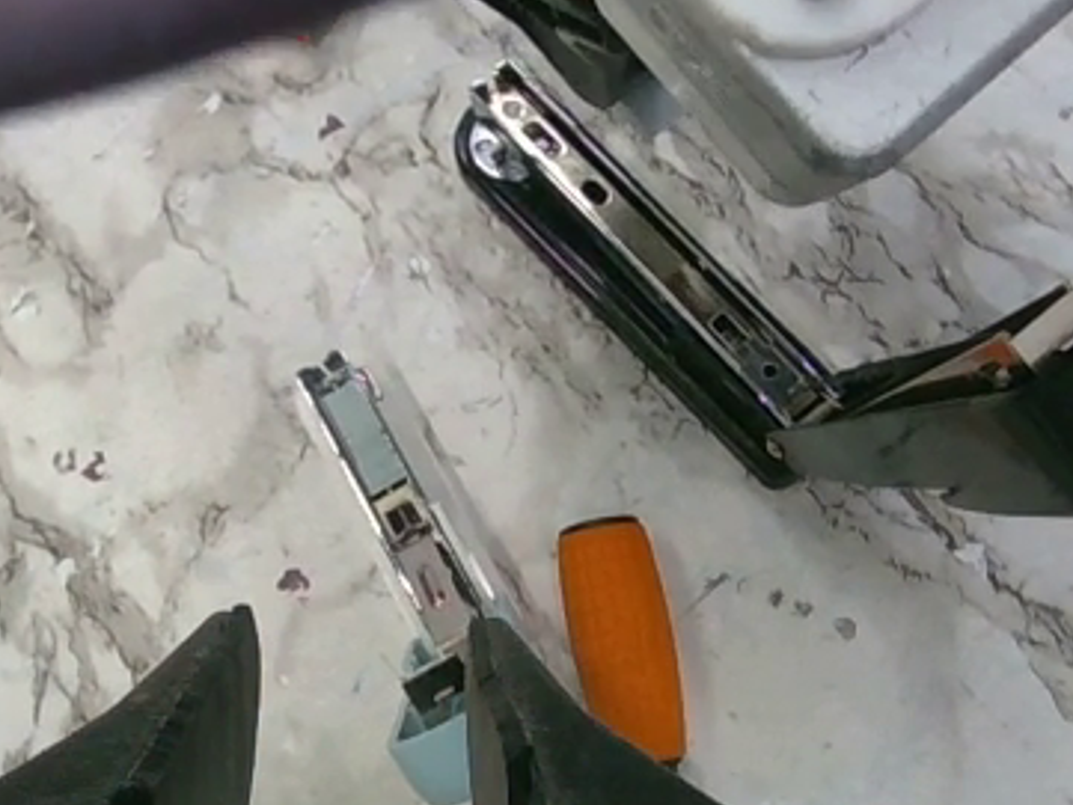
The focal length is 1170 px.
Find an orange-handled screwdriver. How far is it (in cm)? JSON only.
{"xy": [619, 628], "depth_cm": 29.6}
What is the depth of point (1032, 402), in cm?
16.6
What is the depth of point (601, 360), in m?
0.34
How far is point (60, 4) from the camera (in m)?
0.04
